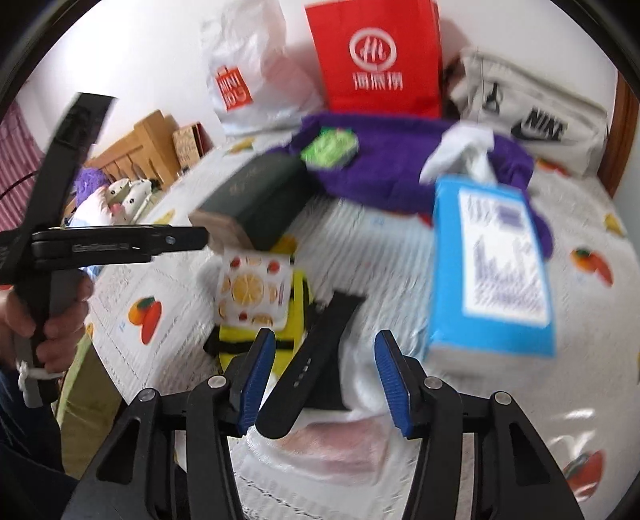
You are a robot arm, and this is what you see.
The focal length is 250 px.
Give me the depth of the black strap @ 320,355. about 16.3 centimetres
For this photo, is the towel @ 400,160 or the fruit-print packet @ 251,289 closer to the camera? the fruit-print packet
In three-dimensional space, how far apart are the fruit-print packet @ 251,289 and the towel @ 400,160? about 26.7 centimetres
What's the z-distance of the spot at pixel 205,222 from the camera? about 21.9 centimetres
Which is further off, the spot at pixel 429,270 or the spot at pixel 224,152? the spot at pixel 224,152
What is the Euclidean distance between the black strap @ 320,355 and the spot at pixel 224,152? about 48.9 centimetres
